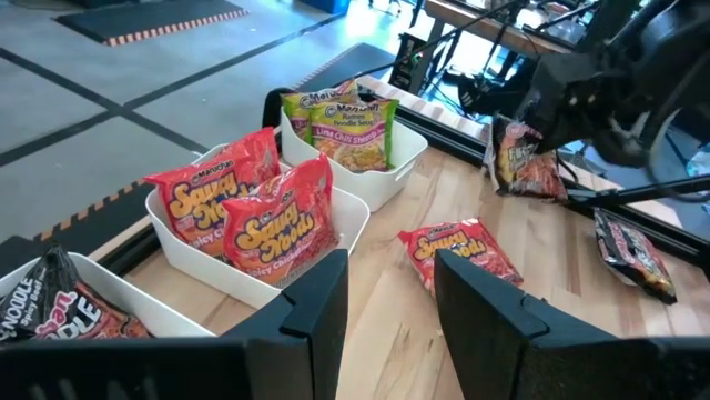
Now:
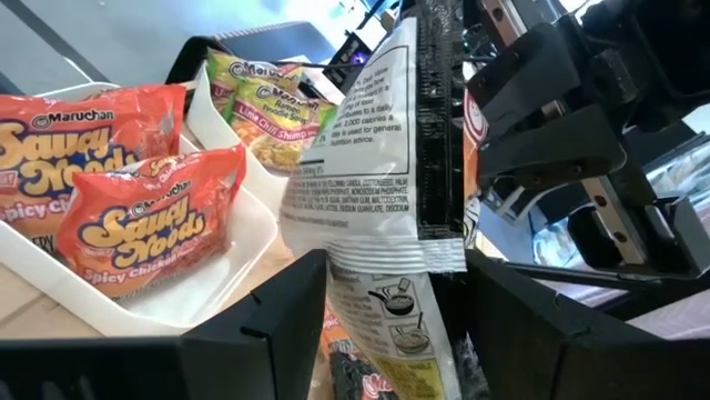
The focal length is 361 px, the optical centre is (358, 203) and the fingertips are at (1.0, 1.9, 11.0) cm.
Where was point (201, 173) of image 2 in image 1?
[299, 182]
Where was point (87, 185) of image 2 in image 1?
[230, 207]
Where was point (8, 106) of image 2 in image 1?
[177, 175]
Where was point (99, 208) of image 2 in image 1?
[242, 221]
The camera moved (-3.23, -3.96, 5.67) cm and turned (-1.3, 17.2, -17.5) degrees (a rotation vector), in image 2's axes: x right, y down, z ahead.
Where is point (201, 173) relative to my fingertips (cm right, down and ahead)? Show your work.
Match in image 1: (299, 182)
Lens distortion: small
With the camera's turn undone = (299, 182) rotated by (1.3, -17.2, 17.5) degrees = (192, 135)
Parallax in y = 135 − 173 = -38 px
Pixels from centre = 135 − 203 = -68 px
Depth = (focal length × move down − pixels from centre × move ahead) / parallax = (361 × (-3.96) − (-68) × 5.67) / (-38) = (-1429.56 − (-385.56)) / (-38) = -1044 / (-38) = 27.5 cm
Right of the camera = (x − centre x) × depth / focal length = (201 − 358) × 27.5 / 361 = -12.0 cm
Down from the camera = (y − centre y) × depth / focal length = (173 − 203) × 27.5 / 361 = -2.3 cm
Offset = (right, down, depth) − fingertips = (-12.0, -2.3, 27.5) − (1.0, 1.9, 11.0) = (-13.0, -4.2, 16.5) cm
If I closed now, would that point be between the fingertips? no
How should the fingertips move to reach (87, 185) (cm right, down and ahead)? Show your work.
Match in image 1: (230, 207)
Lens distortion: small
With the camera's turn undone = (230, 207) rotated by (1.3, -17.2, 17.5) degrees = (98, 135)
Parallax in y = 135 − 185 = -50 px
Pixels from centre = 135 − 203 = -68 px
Depth = (focal length × move down − pixels from centre × move ahead) / parallax = (361 × (-3.96) − (-68) × 5.67) / (-50) = (-1429.56 − (-385.56)) / (-50) = -1044 / (-50) = 20.9 cm
Right of the camera ≈ -16.0 cm
Down from the camera ≈ -1.1 cm
Offset = (right, down, depth) − fingertips = (-16.0, -1.1, 20.9) − (1.0, 1.9, 11.0) = (-17.0, -3.0, 9.9) cm
If I closed now, would that point be between the fingertips? no
